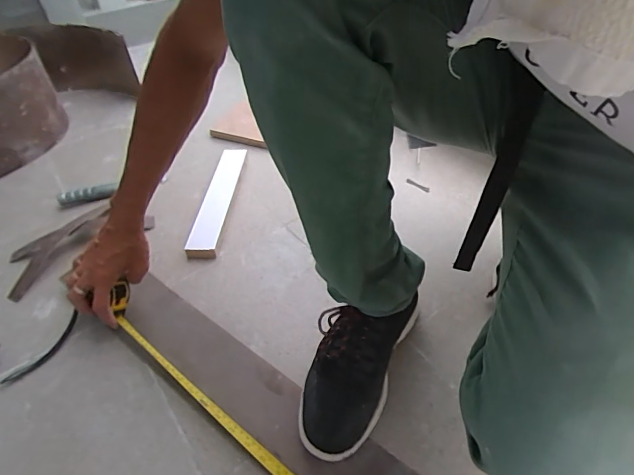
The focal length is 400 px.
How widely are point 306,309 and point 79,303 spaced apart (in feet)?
1.08

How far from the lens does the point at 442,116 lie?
0.41m

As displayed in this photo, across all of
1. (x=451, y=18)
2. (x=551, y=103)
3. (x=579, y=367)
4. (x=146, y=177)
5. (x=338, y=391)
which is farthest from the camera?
(x=146, y=177)

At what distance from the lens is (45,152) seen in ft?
3.51

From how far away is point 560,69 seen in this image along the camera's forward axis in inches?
5.76

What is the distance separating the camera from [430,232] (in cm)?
70.6

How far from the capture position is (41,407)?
505 mm

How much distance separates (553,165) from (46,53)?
5.060ft

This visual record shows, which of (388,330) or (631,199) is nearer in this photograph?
(631,199)

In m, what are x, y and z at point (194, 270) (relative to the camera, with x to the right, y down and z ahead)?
(-0.208, 0.056, 0.673)

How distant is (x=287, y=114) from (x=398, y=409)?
383 millimetres

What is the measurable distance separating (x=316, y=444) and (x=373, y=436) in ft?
0.23

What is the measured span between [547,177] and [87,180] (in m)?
1.00

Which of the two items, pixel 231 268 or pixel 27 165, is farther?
pixel 27 165

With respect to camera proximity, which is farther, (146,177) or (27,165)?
(27,165)

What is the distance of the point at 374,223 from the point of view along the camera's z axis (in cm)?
38.3

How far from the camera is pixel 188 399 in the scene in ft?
1.68

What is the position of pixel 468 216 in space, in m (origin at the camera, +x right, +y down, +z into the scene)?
(0.278, -0.038, 0.728)

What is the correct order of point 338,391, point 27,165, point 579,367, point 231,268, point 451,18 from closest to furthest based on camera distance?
point 579,367
point 451,18
point 338,391
point 231,268
point 27,165

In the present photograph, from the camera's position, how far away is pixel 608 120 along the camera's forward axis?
0.830 ft

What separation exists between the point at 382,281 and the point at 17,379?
51.5 centimetres

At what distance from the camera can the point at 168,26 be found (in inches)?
17.03

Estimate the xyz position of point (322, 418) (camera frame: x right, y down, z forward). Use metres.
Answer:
(0.006, 0.202, 0.443)
